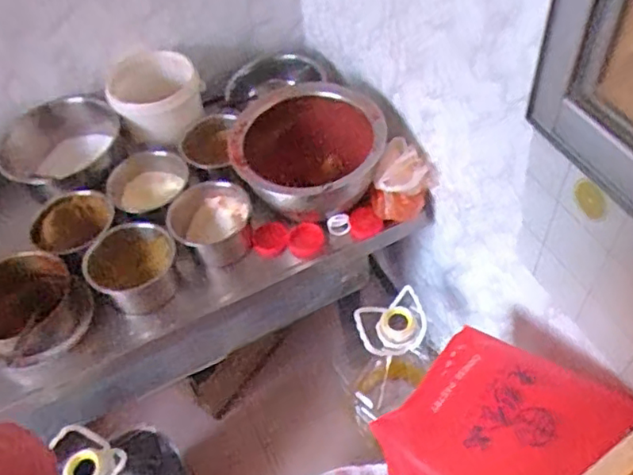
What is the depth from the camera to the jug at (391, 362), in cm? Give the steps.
Opposite edges: (360, 307), (369, 423)
Real size parallel to the image plane ≈ 26.1 cm
Size in pixels = √((369 − 360)² + (423 − 307)²) = 116 px
Focal length ≈ 590 px
Depth = focal length × real size ÷ size in pixels = 590 × 26.1 ÷ 116 = 132.8 cm
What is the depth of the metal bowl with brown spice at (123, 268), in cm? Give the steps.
Opposite edges: (81, 268), (174, 268)
Real size parallel to the image plane ≈ 17.2 cm
Size in pixels = 174 − 81 = 93 px
Depth = focal length × real size ÷ size in pixels = 590 × 17.2 ÷ 93 = 109.1 cm
